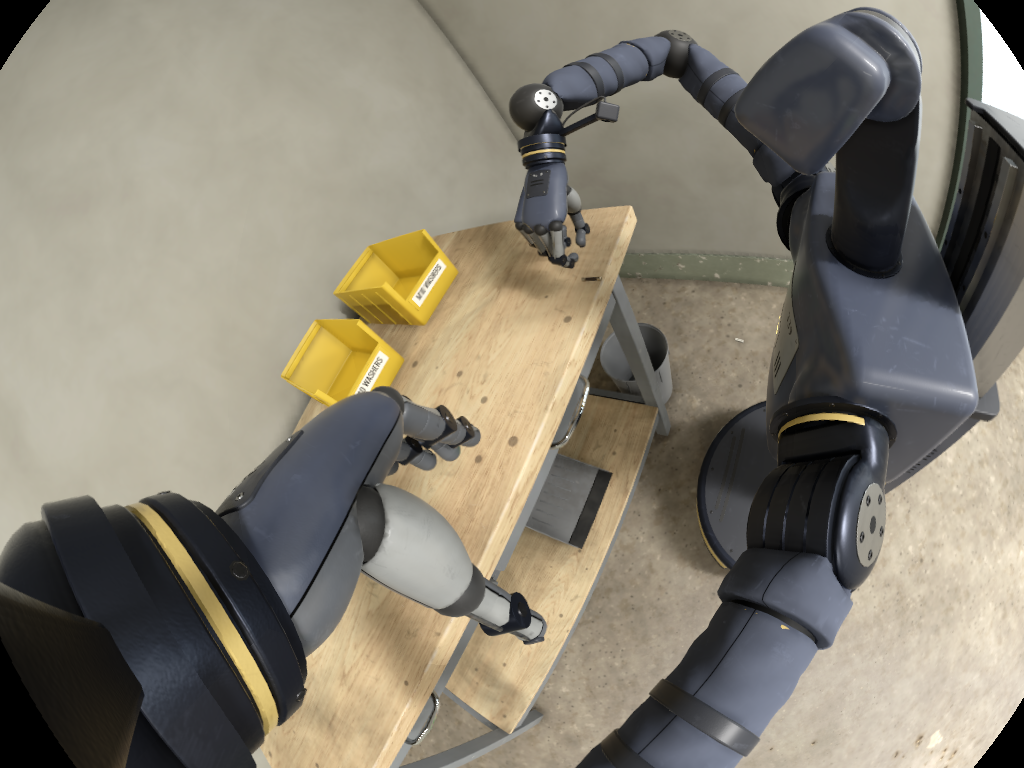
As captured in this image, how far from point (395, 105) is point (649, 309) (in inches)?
51.81

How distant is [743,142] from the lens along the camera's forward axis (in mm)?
377

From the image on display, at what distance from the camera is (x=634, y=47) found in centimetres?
35.4

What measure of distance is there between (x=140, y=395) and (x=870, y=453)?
1.091 meters

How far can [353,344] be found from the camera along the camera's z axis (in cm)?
73.9

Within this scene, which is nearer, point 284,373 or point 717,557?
point 284,373

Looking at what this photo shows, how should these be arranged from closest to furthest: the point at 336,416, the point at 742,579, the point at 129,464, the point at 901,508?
the point at 336,416
the point at 742,579
the point at 129,464
the point at 901,508

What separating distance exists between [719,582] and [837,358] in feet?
3.368

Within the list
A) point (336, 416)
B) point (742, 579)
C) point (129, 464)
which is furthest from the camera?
point (129, 464)

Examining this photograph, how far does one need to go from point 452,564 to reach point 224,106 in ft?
3.349

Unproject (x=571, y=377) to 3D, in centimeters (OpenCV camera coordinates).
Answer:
(7.8, -0.9, 47.3)

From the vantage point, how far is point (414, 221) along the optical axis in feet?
3.200

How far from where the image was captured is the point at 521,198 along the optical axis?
1.443ft

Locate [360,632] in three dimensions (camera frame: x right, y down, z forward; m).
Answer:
(-0.216, 0.354, 0.399)

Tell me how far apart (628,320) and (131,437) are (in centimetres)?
113.9

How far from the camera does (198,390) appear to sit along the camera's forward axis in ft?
1.931

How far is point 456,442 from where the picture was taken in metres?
0.194

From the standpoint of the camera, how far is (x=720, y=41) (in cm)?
56.3

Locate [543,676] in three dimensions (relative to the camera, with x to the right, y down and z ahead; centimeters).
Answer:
(8.8, 82.1, 78.2)

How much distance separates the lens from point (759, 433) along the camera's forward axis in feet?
2.721

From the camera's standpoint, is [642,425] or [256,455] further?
[642,425]

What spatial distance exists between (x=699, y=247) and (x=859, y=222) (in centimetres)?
136.7
